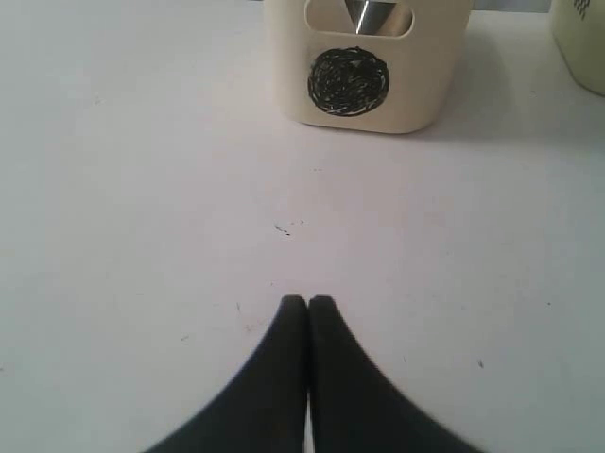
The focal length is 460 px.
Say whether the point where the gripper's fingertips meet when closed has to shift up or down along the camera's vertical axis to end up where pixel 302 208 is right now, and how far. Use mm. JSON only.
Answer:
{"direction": "up", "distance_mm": 30}

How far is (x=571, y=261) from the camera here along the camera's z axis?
0.315 m

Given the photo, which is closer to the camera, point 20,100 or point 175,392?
point 175,392

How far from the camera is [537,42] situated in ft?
1.924

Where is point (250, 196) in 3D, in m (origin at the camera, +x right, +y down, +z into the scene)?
(-0.039, -0.007, 0.360)

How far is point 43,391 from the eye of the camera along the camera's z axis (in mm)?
242

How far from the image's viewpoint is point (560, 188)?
14.72 inches

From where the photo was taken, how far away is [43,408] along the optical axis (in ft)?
0.773

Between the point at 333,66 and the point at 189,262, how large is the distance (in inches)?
7.51

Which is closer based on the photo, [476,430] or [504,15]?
[476,430]

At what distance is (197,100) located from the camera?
46.8 centimetres

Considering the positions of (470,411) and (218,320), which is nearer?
(470,411)

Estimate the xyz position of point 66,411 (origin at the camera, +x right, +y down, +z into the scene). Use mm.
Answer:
(-117, 103, 234)

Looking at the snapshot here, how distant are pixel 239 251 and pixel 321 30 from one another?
182mm

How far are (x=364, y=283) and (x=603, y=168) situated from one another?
0.248m

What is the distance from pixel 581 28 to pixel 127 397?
0.534 meters

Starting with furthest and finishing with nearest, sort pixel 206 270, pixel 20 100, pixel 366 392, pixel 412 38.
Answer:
pixel 20 100 → pixel 412 38 → pixel 206 270 → pixel 366 392

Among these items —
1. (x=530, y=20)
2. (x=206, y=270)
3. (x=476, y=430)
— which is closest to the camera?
(x=476, y=430)

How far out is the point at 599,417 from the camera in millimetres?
236

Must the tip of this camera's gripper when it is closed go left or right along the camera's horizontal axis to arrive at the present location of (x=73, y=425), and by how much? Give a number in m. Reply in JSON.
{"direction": "left", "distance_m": 0.113}

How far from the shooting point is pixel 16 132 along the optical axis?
42.1 centimetres

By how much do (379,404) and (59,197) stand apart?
348mm

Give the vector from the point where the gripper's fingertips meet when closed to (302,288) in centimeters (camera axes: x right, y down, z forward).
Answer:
(-0.1, 2.0, 17.4)

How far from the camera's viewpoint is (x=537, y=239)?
13.00 inches

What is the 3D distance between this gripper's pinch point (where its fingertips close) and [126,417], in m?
0.161

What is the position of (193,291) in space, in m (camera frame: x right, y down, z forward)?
(-0.067, 0.053, 0.291)

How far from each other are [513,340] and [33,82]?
1.642 feet
